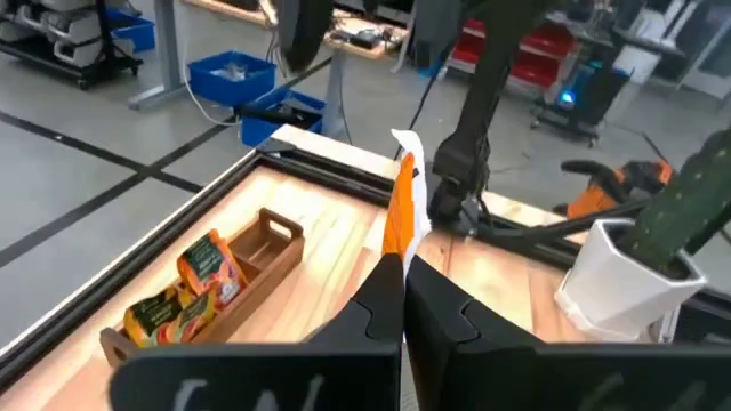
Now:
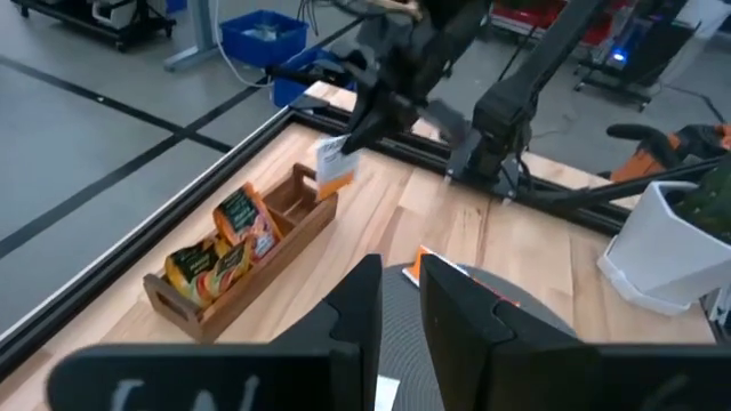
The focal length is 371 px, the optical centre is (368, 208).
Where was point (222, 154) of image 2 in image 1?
[187, 195]
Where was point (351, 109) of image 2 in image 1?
[317, 152]
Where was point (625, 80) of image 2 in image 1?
[574, 119]
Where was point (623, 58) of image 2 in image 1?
[571, 100]
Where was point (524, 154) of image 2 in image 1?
[484, 193]
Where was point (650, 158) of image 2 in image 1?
[601, 191]
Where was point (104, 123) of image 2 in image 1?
[61, 162]
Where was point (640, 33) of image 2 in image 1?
[584, 78]
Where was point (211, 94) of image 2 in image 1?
[178, 132]
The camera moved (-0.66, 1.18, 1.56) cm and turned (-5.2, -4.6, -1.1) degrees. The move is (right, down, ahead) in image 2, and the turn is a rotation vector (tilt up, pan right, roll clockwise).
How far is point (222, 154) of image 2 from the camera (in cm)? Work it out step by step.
Same point in image 1: (187, 195)
Lens distortion: small
With the camera's turn undone = (187, 195) rotated by (5.2, 4.6, 1.1) degrees = (222, 159)
Disparity in y = 159 - 154 = 5 px, too small to triangulate
Depth: about 190.9 cm
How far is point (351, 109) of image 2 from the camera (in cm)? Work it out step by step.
Same point in image 1: (317, 152)
Lens distortion: small
With the camera's turn undone = (317, 152) rotated by (5.2, 4.6, 1.1) degrees = (348, 117)
Disparity in y = 117 - 109 = 8 px, too small to triangulate
Depth: about 76.0 cm
